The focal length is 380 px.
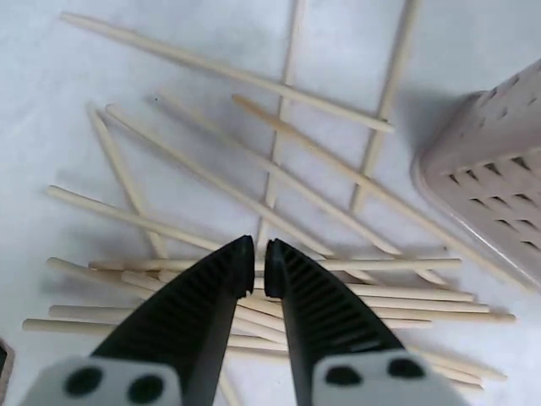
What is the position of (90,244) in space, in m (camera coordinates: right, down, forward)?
(-0.098, 0.022, 0.200)

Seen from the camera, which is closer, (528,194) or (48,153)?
(528,194)

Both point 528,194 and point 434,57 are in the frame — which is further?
point 434,57

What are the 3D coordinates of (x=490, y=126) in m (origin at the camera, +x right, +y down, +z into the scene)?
(0.088, -0.032, 0.158)

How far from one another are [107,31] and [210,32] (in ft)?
0.184

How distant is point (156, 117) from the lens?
0.684 ft

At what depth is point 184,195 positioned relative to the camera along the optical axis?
20.6cm

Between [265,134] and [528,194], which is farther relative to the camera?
[265,134]

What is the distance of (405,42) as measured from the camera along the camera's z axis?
0.219m

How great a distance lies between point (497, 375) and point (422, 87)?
16.5 cm

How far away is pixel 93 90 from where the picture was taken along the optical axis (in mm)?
207

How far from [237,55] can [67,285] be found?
15.3cm

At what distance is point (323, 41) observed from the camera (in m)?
0.218

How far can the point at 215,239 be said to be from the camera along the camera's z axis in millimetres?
205

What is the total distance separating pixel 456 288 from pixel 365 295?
0.051 metres

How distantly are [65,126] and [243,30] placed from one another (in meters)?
0.111

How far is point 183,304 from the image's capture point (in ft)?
0.328

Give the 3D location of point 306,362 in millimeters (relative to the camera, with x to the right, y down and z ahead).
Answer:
(6, 35, 83)

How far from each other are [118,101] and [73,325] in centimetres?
11.7

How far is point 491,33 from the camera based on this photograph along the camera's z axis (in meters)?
0.225

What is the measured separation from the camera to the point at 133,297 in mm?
199
